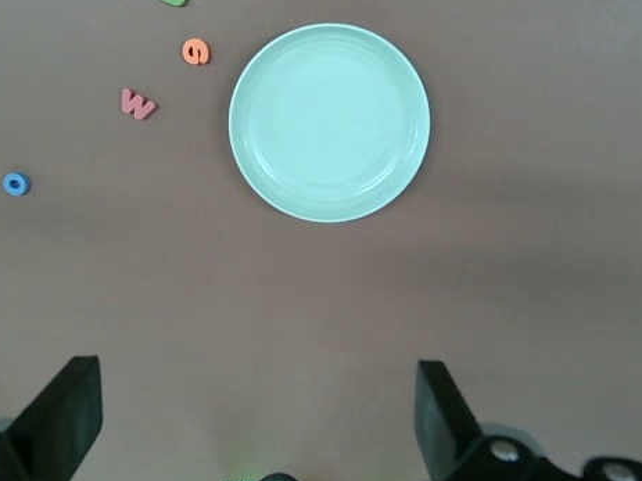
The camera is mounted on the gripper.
Operator: Is the gripper pointing at the plate located at (x=330, y=115) tightly enough, meaning within 4 centimetres? Answer yes or no.
Robot: no
Operator: How deep is the plate located at (x=330, y=115) relative to the fingertips, in the gripper's pointing direction in centimetres? Leave out the unit.
Robot: 39.5
